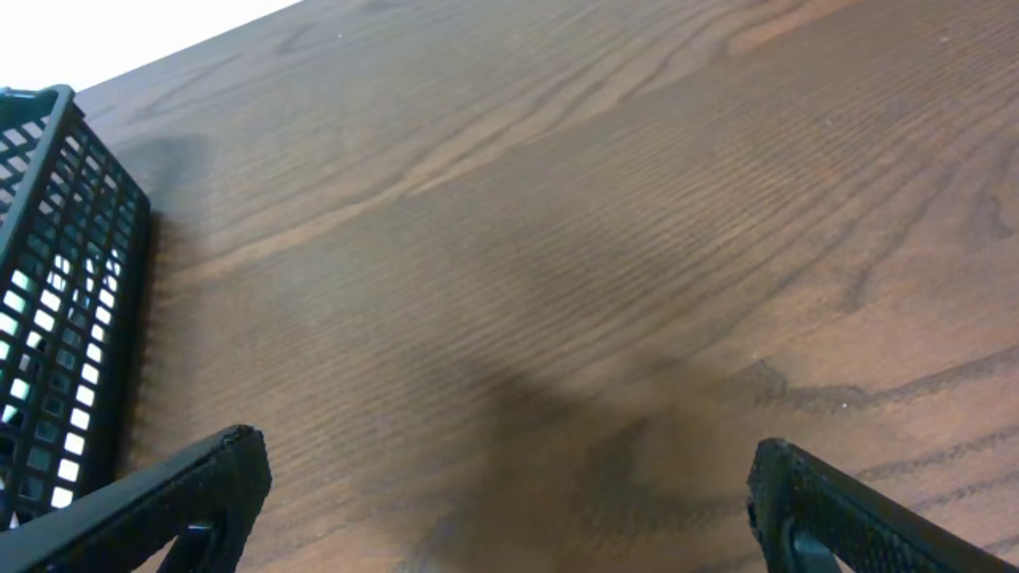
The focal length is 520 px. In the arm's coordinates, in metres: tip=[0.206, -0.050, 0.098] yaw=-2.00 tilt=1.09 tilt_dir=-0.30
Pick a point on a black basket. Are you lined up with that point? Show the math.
Black basket: pixel (72, 199)
Where the gripper would land if it went straight down: (579, 567)
Offset right in the picture ≈ -0.249 m
Offset up in the picture ≈ 0.171 m
Picture right, in the arm's axes = (cos(yaw), sin(yaw)) = (cos(-2.00), sin(-2.00)) = (-0.416, -0.909)
Picture up, in the arm's axes = (-sin(yaw), cos(yaw)) = (0.909, -0.416)
Move = offset right × picture right + offset up × picture up = -0.249 × (-0.416, -0.909) + 0.171 × (0.909, -0.416) = (0.259, 0.155) m
Target = tip + move = (0.206, -0.050) + (0.259, 0.155) = (0.465, 0.105) m
Length of the move = √(0.259² + 0.155²) = 0.302 m
Lined up (within 0.02 m)? 0.302 ≥ 0.02, so no
